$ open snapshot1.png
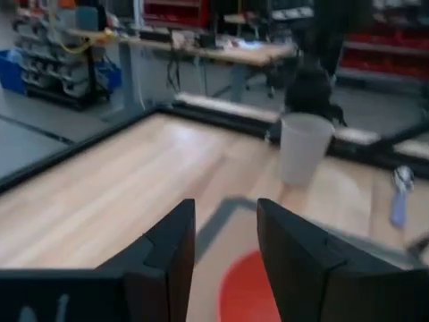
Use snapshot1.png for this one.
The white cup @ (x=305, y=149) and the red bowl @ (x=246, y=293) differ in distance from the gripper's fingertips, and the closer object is the red bowl.
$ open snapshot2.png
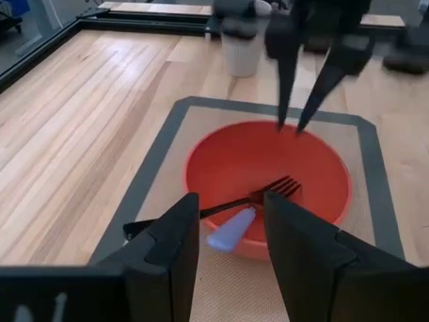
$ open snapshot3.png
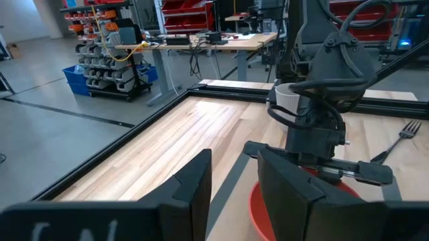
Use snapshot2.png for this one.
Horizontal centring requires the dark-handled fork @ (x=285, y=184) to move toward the left.
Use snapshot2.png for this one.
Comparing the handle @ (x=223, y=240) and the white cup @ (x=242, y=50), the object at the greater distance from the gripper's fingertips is the white cup.
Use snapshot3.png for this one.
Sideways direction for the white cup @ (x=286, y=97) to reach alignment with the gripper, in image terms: left.
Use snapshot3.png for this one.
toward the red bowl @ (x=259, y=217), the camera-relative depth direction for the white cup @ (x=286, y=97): closer
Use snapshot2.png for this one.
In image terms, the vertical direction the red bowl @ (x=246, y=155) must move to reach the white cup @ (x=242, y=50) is up.
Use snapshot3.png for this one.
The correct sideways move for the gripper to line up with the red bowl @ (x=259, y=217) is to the right.
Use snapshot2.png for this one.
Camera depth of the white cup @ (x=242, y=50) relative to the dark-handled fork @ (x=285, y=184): farther.
